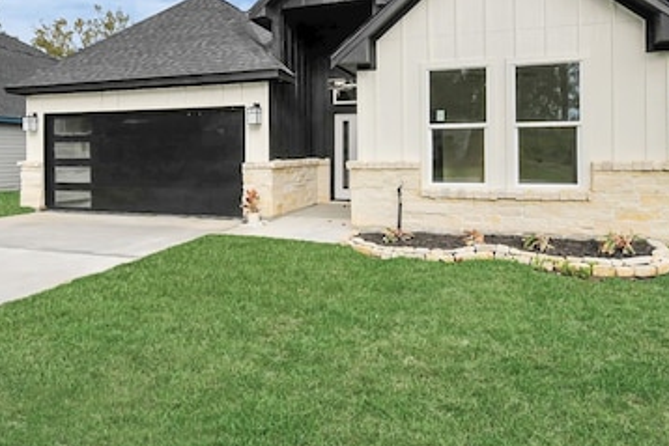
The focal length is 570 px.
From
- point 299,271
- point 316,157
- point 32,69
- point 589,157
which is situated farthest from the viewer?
point 32,69

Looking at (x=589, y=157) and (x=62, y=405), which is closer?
(x=62, y=405)

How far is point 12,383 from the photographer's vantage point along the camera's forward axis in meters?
3.73

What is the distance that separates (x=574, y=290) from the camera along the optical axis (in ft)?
19.8

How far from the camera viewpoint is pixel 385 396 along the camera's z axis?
145 inches

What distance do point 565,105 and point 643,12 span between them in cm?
151

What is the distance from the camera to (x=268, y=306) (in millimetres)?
5414

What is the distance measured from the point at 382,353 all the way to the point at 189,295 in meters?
2.25

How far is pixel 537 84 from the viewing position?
8159mm

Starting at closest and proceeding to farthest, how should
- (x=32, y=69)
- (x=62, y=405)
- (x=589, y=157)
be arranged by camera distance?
(x=62, y=405)
(x=589, y=157)
(x=32, y=69)

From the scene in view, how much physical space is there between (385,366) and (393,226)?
4836 millimetres

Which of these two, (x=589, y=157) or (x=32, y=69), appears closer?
(x=589, y=157)

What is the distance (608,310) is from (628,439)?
2338 millimetres

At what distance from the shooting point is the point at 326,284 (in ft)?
20.3

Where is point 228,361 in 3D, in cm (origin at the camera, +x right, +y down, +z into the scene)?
(-76, 96, 415)

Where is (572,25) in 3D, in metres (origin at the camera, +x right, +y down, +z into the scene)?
(3.27, -2.76, 7.89)

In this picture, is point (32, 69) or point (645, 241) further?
point (32, 69)

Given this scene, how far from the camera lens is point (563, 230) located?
8229 mm

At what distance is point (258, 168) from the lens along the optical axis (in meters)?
10.8

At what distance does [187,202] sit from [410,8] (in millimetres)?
5962

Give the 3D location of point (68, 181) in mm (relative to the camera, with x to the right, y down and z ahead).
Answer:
(-6035, -940, 12454)

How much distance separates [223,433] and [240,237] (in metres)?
5.79

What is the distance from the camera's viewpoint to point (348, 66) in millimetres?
8624
